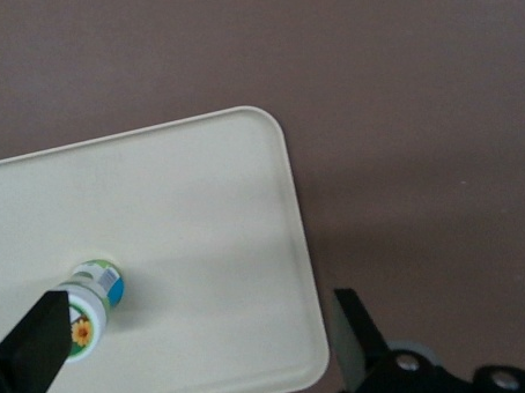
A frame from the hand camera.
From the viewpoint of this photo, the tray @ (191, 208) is 41cm away.
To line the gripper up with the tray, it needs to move 3cm left.
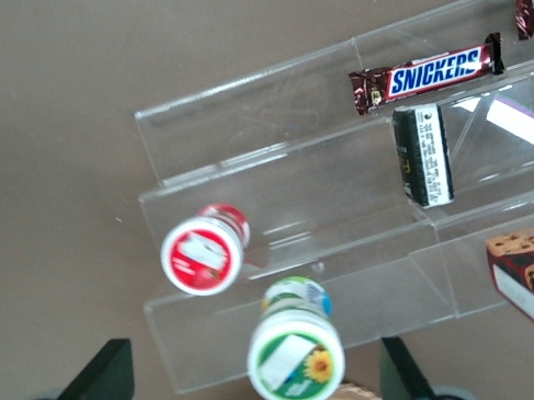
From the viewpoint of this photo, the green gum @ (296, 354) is 24cm away.
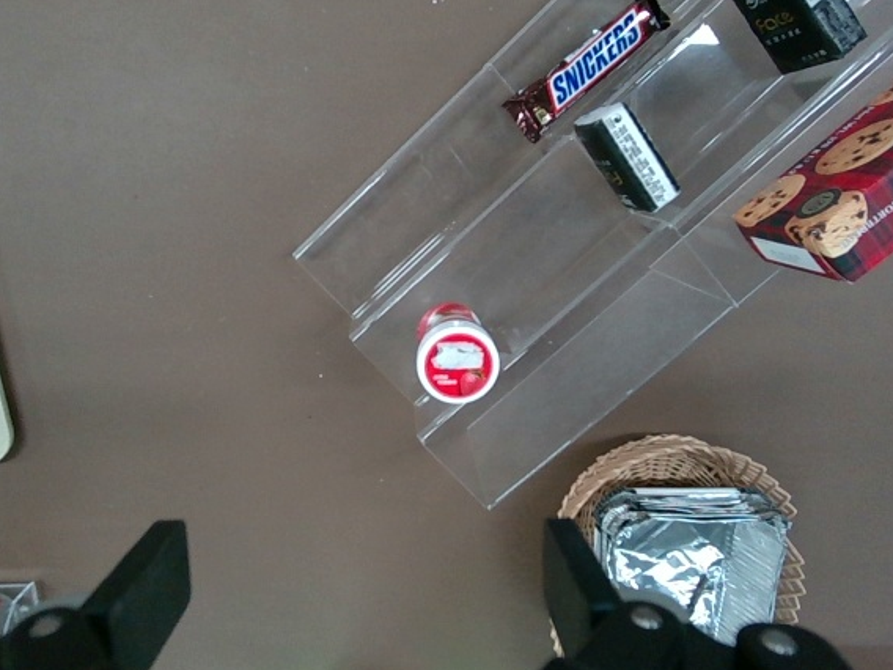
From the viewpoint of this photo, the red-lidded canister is 40cm away.
